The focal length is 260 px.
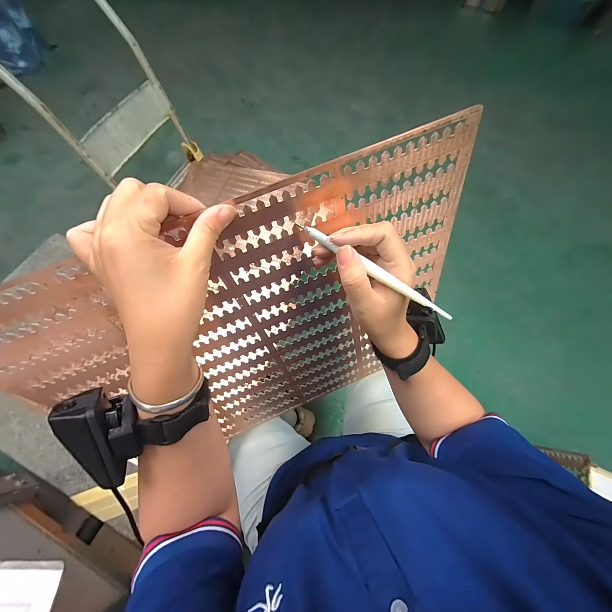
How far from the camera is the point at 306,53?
71.37 inches

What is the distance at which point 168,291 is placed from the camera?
0.556ft

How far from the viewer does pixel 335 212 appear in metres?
0.238

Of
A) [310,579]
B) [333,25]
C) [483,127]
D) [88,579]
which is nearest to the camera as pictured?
[310,579]

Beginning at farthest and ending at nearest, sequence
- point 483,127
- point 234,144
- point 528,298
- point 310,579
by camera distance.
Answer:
point 483,127 → point 234,144 → point 528,298 → point 310,579

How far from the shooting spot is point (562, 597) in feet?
0.487

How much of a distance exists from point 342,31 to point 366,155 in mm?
2341

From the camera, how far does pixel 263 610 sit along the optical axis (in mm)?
180

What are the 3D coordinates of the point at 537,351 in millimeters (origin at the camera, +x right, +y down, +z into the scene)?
(976, 190, 1111)

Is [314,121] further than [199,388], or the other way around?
[314,121]

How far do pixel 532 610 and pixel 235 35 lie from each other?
8.564ft

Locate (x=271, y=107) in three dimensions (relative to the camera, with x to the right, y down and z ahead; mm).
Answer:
(-204, -1170, 1554)

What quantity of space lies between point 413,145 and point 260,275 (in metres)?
0.172

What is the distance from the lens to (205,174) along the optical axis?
101.3 centimetres

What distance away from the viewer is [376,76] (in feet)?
5.693

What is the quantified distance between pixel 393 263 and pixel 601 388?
1.404m

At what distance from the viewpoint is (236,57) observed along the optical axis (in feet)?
5.129

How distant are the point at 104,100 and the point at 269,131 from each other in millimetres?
1026

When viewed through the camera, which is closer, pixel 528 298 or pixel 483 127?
pixel 528 298

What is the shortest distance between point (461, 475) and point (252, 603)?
7.75 inches

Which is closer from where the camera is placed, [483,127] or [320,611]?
[320,611]

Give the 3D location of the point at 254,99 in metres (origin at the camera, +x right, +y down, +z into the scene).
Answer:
(-0.324, -1.308, 1.671)

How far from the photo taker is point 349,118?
1.577m
